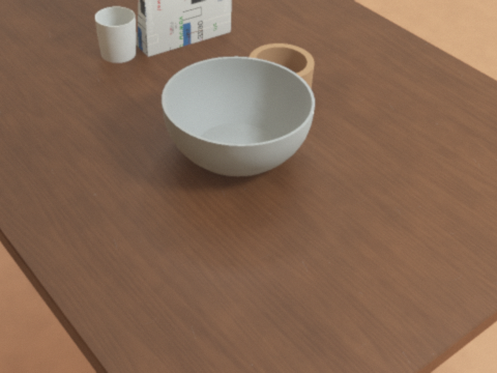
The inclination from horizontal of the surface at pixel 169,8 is 90°.
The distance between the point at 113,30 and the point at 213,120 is 22.3 cm.
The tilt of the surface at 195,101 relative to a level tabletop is 61°.
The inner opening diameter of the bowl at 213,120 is 18.8 cm.
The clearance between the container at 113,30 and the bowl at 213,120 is 17.4 cm.
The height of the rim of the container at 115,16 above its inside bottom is 5.9 cm.
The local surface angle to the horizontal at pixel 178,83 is 85°.
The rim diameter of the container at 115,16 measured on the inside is 5.8 cm.
